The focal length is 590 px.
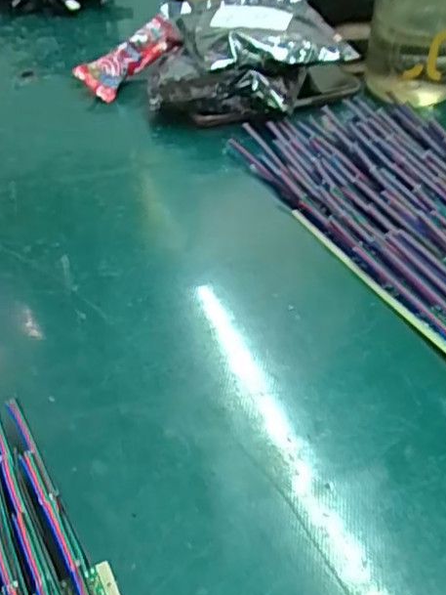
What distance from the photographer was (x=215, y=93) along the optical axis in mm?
528

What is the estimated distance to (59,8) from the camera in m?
0.717

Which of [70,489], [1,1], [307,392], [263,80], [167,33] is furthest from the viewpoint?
[1,1]

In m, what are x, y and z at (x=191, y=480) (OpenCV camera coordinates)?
(-0.015, 0.088, 0.280)

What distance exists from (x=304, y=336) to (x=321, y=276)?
0.062 m

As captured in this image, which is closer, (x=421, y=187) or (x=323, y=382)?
(x=323, y=382)

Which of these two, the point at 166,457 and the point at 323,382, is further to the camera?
the point at 323,382

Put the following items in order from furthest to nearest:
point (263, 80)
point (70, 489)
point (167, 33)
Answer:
point (167, 33), point (263, 80), point (70, 489)

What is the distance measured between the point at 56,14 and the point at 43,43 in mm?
59

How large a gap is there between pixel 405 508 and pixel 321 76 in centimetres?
47.0

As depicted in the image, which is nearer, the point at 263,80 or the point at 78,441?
the point at 78,441

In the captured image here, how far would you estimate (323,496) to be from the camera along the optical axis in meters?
0.273

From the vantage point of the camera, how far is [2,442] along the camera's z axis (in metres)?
0.284

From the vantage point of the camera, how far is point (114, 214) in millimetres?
441

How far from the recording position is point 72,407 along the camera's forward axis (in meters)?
0.316

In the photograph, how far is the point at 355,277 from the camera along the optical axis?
15.46 inches

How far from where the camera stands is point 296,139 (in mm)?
489

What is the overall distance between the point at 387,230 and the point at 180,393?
7.64 inches

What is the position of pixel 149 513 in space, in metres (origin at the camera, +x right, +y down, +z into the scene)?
(-0.034, 0.100, 0.268)

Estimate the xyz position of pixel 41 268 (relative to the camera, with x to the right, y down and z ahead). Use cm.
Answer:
(-11.7, -1.7, 39.9)

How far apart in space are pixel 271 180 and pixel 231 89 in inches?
3.76

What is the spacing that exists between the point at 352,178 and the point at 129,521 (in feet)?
1.007

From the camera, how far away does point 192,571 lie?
9.76 inches
